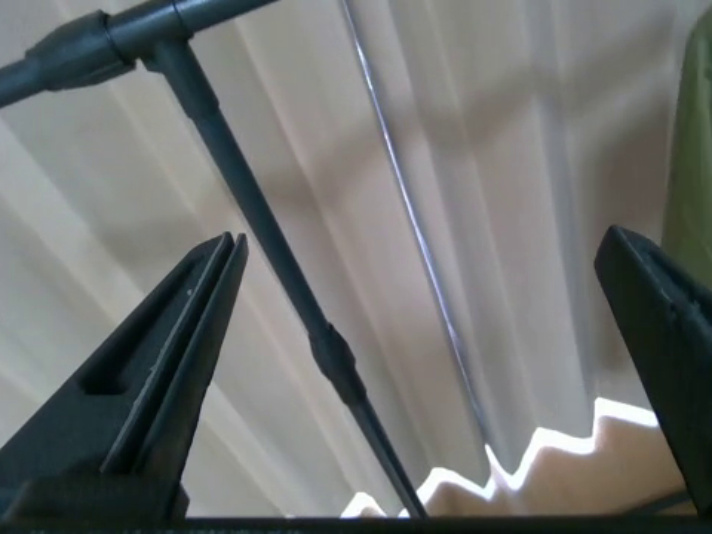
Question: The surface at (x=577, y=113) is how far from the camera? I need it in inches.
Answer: ~21.4 inches.

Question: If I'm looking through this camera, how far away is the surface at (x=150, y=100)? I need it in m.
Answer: ~0.458 meters.

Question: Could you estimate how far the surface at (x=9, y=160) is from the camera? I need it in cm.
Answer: ~48.2 centimeters.

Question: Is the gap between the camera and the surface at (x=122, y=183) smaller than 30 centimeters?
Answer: No.

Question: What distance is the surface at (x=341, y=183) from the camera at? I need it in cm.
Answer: ~54.3 centimeters.

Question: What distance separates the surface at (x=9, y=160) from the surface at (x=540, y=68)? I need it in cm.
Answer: ~54.8 centimeters.

